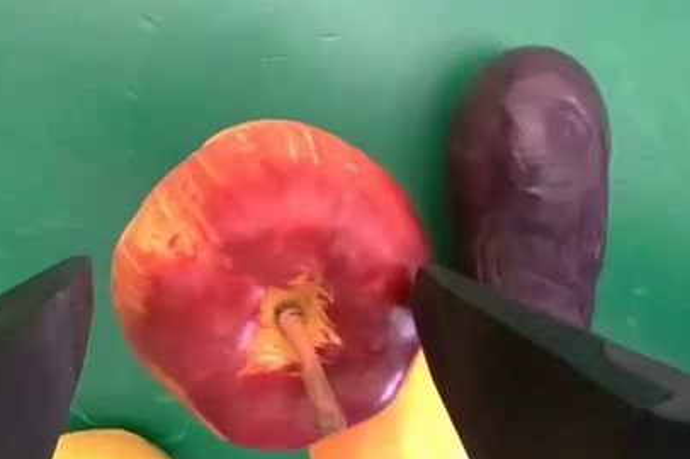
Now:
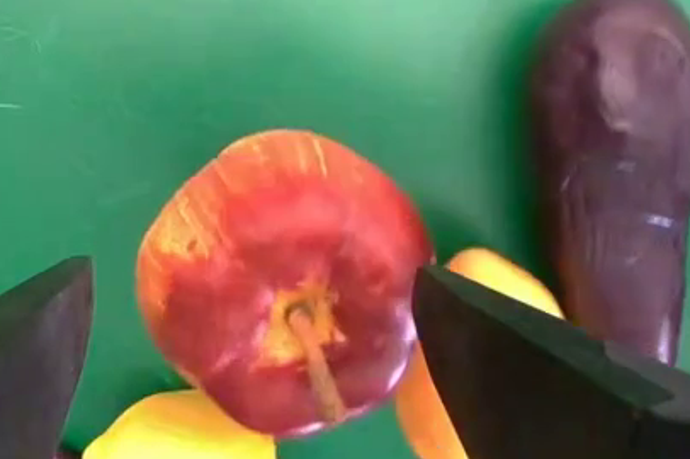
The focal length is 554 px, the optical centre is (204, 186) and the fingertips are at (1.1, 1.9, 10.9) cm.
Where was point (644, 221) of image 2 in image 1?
[553, 283]
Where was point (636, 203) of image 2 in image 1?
[545, 264]
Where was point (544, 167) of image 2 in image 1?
[461, 227]
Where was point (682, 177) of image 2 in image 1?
[589, 243]
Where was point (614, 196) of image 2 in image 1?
[524, 256]
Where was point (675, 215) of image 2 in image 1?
[582, 278]
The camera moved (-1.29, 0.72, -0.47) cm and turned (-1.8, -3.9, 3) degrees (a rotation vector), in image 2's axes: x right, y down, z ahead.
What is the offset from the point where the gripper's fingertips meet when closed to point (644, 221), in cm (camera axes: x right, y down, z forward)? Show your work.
In image 1: (553, 283)
Lens distortion: small, but the shift is too small to rely on once the turn is undone
Depth by eye ≈ 14.7 cm
Right of the camera ≈ 11.9 cm
Down from the camera ≈ 1.0 cm
Offset = (right, down, depth) − fingertips = (11.9, 1.0, 14.7) − (1.1, 1.9, 10.9) = (10.8, -0.9, 3.8) cm
Between the fingers? no
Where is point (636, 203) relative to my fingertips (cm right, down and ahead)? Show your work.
In image 1: (545, 264)
Lens distortion: small
Without the rotation = (545, 264) rotated by (1.8, 3.9, -3) degrees = (601, 230)
Disparity in x = 601 − 636 = -35 px
Pixels from centre = 601 − 204 = 397 px
Depth = (focal length × move right − pixels from centre × move ahead) ÷ disparity = (554 × (-1.29) − 397 × (-0.47)) ÷ (-35) = (-714.66 − (-186.59)) ÷ (-35) = -528.07 ÷ (-35) = 15.1 cm
Right of the camera ≈ 12.0 cm
Down from the camera ≈ 0.5 cm
Offset = (right, down, depth) − fingertips = (12.0, 0.5, 15.1) − (1.1, 1.9, 10.9) = (10.9, -1.4, 4.2) cm
Between the fingers? no
